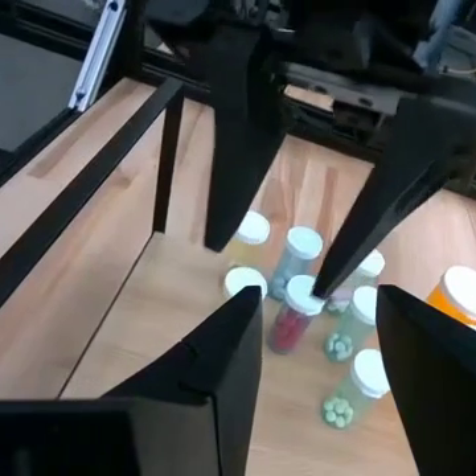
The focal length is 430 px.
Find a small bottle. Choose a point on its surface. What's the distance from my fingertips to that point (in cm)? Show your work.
Where the fingertips would meet: pixel (328, 309), depth ≈ 10.9 cm
Small bottle: pixel (362, 388), depth ≈ 24.0 cm
Ahead = object depth - fingertip depth = 24.0 - 10.9 = 13.1 cm
Right of the fingertips ≈ 3.2 cm
Down from the fingertips ≈ 6.6 cm
Total distance = √(ahead² + right² + down²) = √(13.1² + 3.2² + 6.6²) = 15.0 cm
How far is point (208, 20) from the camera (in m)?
0.17
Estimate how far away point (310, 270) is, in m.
0.31
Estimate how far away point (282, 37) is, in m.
0.17
